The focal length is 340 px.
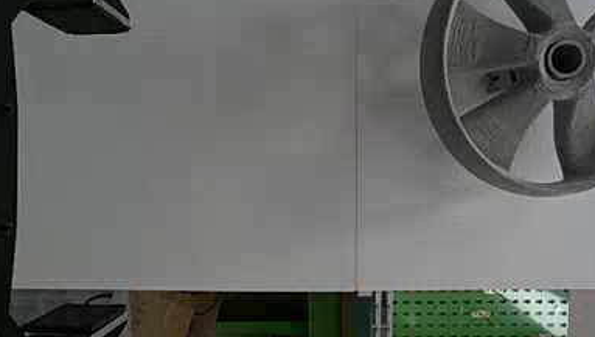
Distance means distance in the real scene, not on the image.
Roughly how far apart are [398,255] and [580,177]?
0.231 meters

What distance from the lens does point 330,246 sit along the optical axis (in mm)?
473

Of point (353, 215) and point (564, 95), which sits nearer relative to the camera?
point (564, 95)

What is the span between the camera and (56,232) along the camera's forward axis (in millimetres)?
477

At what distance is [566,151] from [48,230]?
68.6 cm

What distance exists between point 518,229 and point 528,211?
1.12 inches

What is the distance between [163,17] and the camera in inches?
18.29

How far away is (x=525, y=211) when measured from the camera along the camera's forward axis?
0.468 m

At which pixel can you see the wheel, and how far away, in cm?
(471,50), 35.8 cm

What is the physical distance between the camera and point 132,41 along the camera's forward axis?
467mm

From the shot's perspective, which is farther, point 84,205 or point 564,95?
point 84,205

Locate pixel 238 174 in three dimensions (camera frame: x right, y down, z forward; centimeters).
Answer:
(-8.2, 0.9, 47.0)

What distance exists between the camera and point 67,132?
47.2cm

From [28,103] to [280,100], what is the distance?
35.8cm

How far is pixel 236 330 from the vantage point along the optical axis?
1128 mm

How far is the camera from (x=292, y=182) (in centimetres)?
47.0

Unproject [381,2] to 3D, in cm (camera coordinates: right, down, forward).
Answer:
(11.5, -22.9, 45.8)
